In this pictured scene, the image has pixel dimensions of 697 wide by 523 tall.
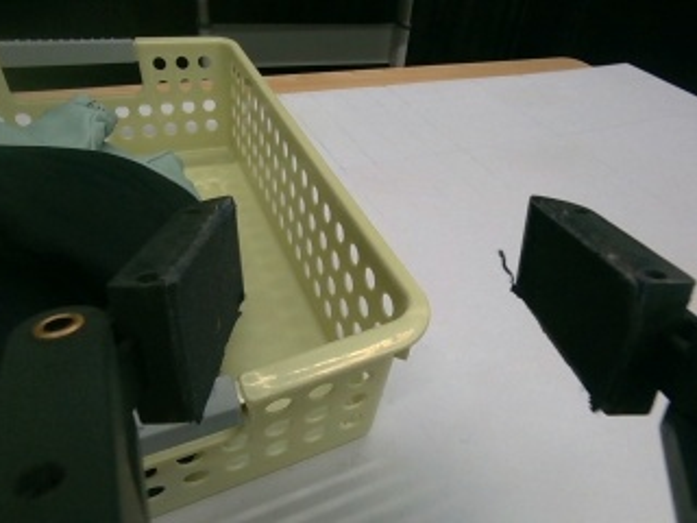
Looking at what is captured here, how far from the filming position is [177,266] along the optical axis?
75 mm

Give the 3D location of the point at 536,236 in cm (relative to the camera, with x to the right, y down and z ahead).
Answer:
(4.0, -0.5, 10.0)

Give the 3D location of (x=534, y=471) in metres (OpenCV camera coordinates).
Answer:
(0.082, 0.093, 0.205)

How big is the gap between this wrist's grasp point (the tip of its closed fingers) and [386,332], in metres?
0.05

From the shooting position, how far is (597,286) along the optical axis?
0.267 feet

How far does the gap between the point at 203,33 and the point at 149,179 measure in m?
1.56

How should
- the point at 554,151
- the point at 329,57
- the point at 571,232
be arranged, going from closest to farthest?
the point at 571,232
the point at 554,151
the point at 329,57

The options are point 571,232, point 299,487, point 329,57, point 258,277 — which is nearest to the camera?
point 571,232

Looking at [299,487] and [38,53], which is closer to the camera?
[299,487]

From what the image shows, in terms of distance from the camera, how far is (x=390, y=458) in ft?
0.67

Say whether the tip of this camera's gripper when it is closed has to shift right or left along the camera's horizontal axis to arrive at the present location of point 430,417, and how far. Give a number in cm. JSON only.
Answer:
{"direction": "right", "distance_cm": 3.2}

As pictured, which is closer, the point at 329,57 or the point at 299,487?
the point at 299,487

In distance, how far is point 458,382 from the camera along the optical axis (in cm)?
23.7

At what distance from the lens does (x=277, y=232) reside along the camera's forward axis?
0.979 ft

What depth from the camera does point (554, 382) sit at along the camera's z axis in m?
0.24

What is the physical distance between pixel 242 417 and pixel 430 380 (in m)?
0.13

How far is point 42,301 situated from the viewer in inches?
6.02

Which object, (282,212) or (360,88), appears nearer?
(282,212)

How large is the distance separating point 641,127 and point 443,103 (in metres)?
0.22

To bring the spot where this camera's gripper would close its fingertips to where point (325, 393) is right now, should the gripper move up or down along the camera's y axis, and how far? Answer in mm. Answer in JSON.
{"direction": "down", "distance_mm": 51}

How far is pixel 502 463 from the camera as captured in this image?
0.21 m

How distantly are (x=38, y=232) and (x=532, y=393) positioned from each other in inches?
8.74

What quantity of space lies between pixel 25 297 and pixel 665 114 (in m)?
0.65

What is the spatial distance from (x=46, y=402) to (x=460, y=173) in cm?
37.1

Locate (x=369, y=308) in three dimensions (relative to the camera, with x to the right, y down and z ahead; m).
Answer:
(0.008, 0.019, 0.191)

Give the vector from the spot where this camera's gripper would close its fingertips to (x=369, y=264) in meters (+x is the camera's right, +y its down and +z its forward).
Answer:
(0.001, 0.006, 0.077)

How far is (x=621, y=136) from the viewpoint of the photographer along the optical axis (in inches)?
19.13
